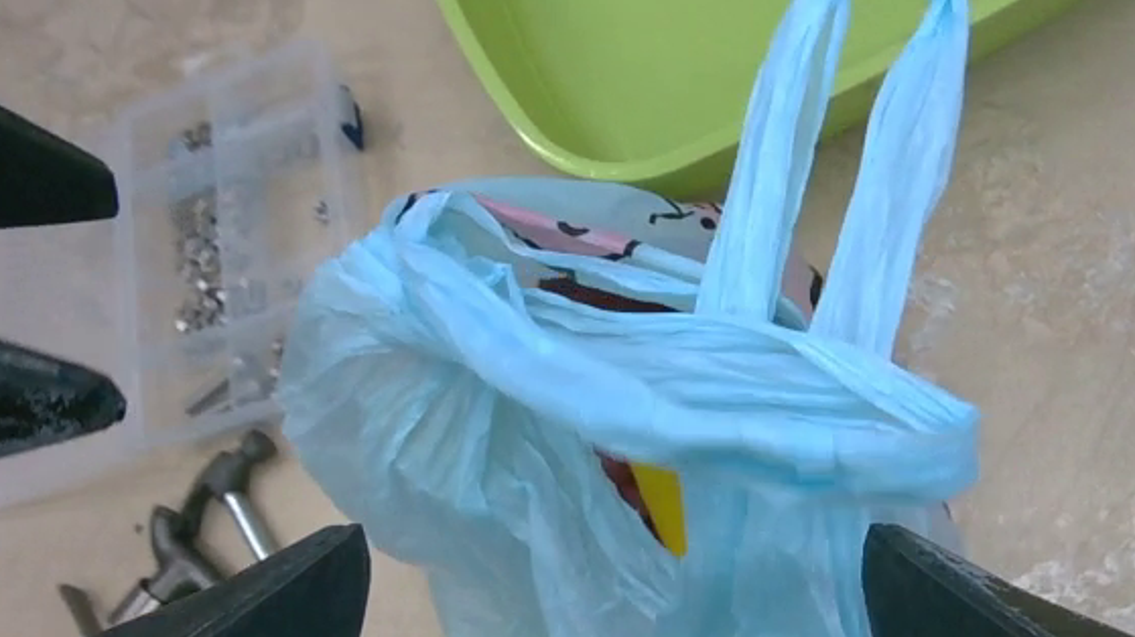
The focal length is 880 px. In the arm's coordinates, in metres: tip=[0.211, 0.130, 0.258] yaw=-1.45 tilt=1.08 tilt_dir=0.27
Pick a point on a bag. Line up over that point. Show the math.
Bag: at (634, 619)
Spot straight below the gripper: (772, 594)
Gap right in the picture ≈ -0.017 m
Gap up in the picture ≈ -0.011 m
Picture right, in the arm's axes = (cos(yaw), sin(yaw)) = (cos(-1.45), sin(-1.45)) = (0.121, -0.993)
Picture up, in the arm's axes = (-sin(yaw), cos(yaw)) = (0.993, 0.121)
Move = gap right * picture right + gap up * picture up = -0.017 * (0.121, -0.993) + (-0.011) * (0.993, 0.121) = (-0.013, 0.016) m
Goal = tip + move = (0.211, 0.130) + (-0.013, 0.016) = (0.198, 0.146) m
Distance to move = sqrt((-0.013)^2 + 0.016^2) = 0.021 m
Lined up to begin with (within 0.02 m)? 0.021 >= 0.02, so no
